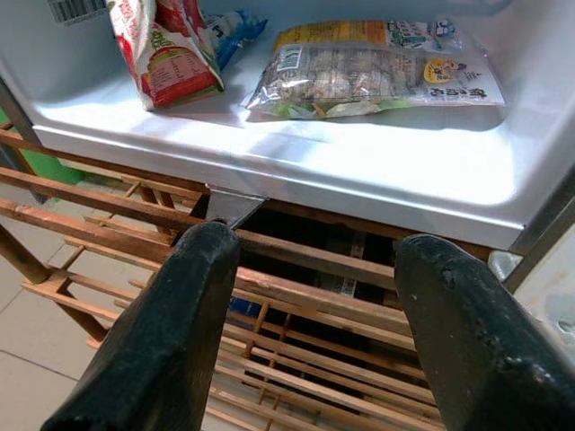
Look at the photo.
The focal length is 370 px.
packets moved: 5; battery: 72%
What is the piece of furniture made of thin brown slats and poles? A slatted rack or shelf
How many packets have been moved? 5 packets
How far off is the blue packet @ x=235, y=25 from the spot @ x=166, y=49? The distance is about 4.2 in.
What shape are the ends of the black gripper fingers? The ends of the fingers are rounded.
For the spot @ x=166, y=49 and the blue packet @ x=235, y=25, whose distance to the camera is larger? The blue packet, I'd say.
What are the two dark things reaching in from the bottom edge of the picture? The gripper's fingers
